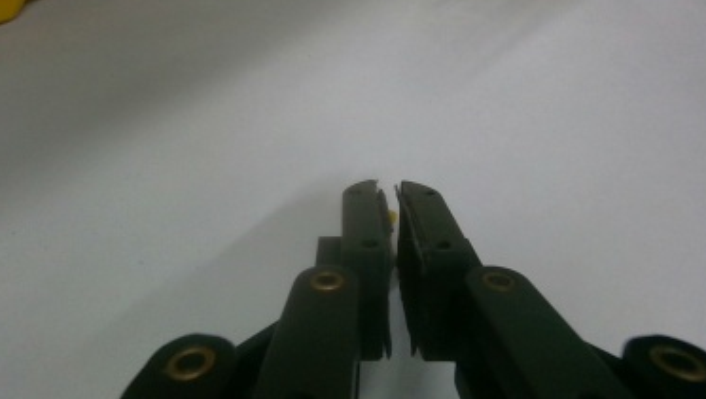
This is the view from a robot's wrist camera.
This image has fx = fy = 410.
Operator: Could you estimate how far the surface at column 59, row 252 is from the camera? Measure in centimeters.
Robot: 9.7 centimeters
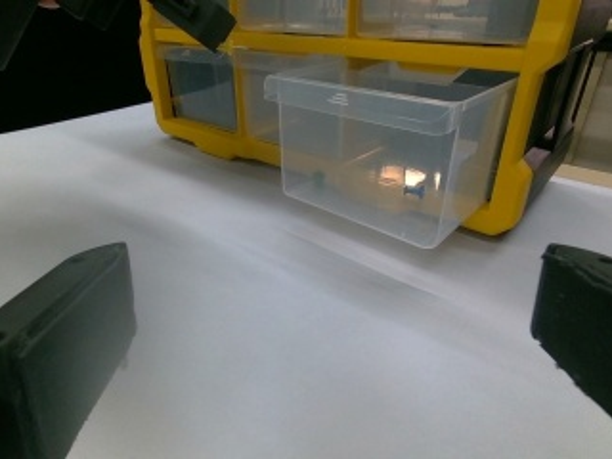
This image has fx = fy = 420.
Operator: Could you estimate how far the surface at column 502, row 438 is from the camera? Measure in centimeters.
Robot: 15.7 centimeters
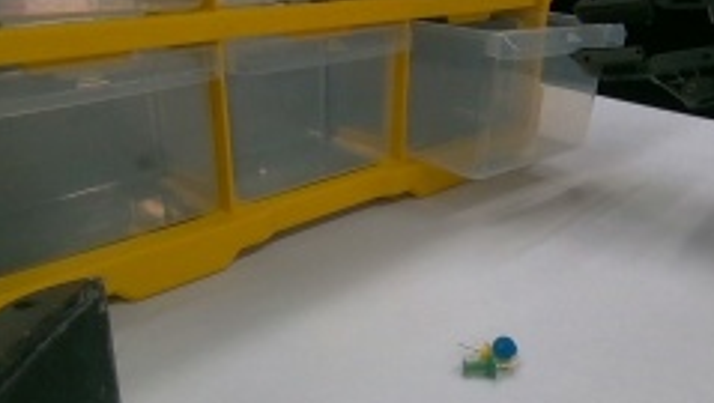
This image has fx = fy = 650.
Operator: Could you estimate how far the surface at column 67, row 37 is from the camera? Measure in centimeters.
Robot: 24.6 centimeters
